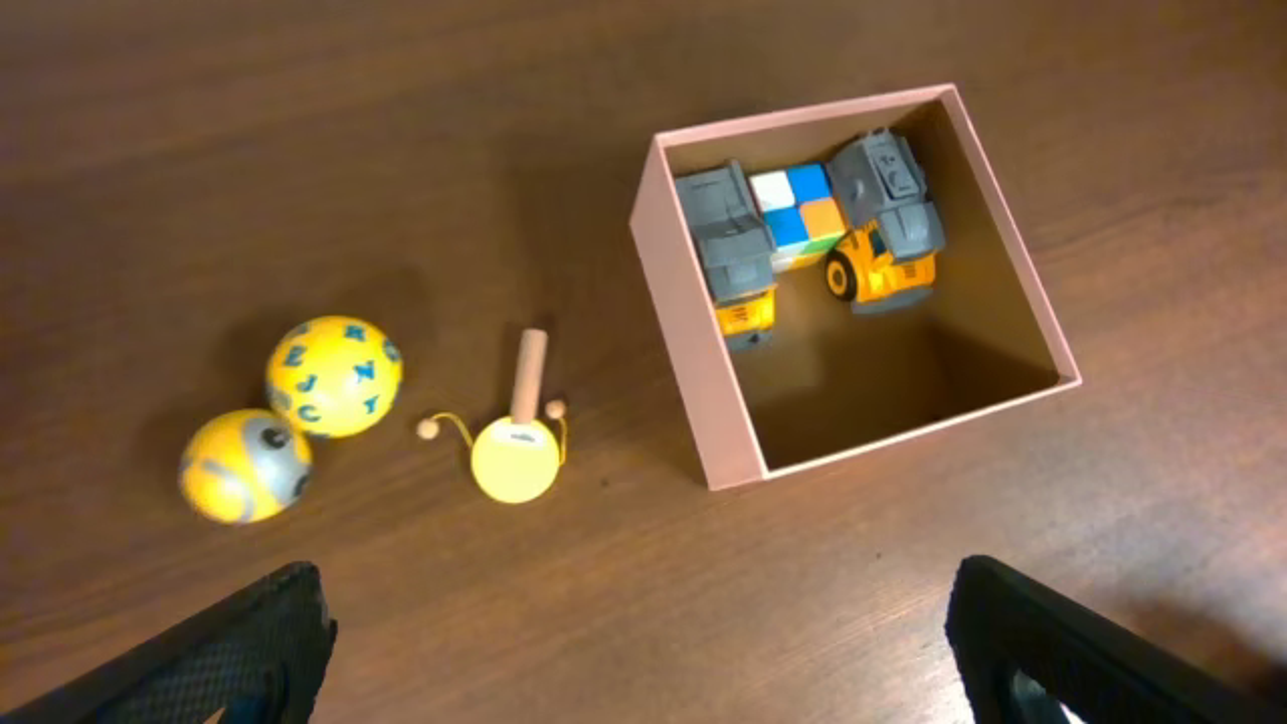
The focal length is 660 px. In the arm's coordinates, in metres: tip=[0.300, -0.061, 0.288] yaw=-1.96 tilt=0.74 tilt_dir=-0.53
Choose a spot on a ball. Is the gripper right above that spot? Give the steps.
Ball: at (336, 360)
Where the gripper would land: (577, 558)
Offset right in the image ≈ -0.127 m
Offset up in the image ≈ 0.095 m
Image right, in the arm's axes = (cos(yaw), sin(yaw)) = (cos(-1.96), sin(-1.96)) = (-0.379, -0.925)
Image up, in the arm's axes = (-sin(yaw), cos(yaw)) = (0.925, -0.379)
Move = offset right × image right + offset up × image up = -0.127 × (-0.379, -0.925) + 0.095 × (0.925, -0.379) = (0.136, 0.081) m
Goal = tip + move = (0.300, -0.061) + (0.136, 0.081) = (0.436, 0.020) m
Length of the move = √(0.136² + 0.081²) = 0.158 m
Lined up (within 0.02 m)? 0.158 ≥ 0.02, so no
